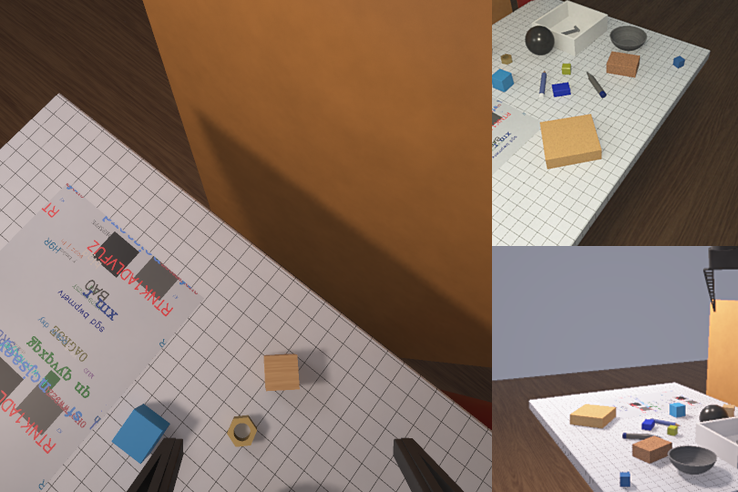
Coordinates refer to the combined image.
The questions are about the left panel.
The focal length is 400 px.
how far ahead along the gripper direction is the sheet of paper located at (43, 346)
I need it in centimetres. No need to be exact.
29
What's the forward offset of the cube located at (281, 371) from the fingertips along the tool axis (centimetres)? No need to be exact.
25
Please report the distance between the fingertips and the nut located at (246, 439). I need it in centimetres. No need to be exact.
30
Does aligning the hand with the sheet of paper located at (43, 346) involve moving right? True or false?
False.
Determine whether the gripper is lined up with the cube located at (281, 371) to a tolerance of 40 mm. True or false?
False.
